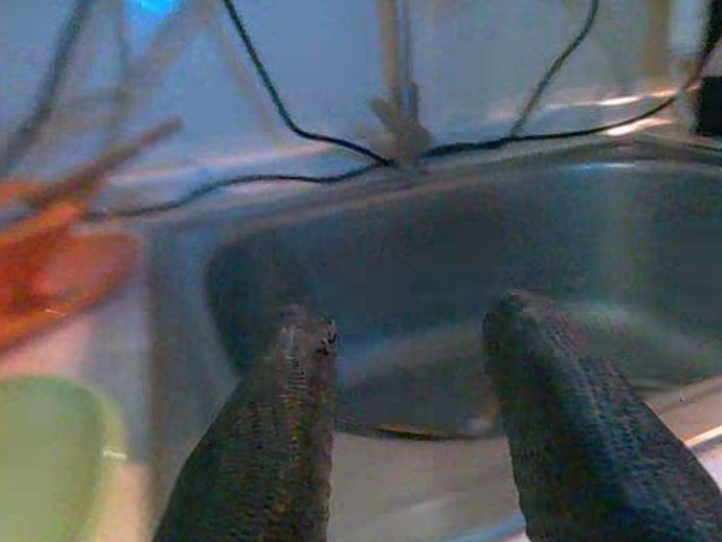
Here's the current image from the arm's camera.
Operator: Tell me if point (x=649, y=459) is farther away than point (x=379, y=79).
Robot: No.
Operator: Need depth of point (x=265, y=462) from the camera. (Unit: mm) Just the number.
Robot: 64
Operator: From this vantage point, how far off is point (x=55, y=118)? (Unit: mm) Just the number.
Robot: 496
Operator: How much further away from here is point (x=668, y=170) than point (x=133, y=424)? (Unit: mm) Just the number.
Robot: 325
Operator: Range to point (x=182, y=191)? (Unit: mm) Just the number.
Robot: 554
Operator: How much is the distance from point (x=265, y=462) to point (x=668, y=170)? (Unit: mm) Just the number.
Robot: 589
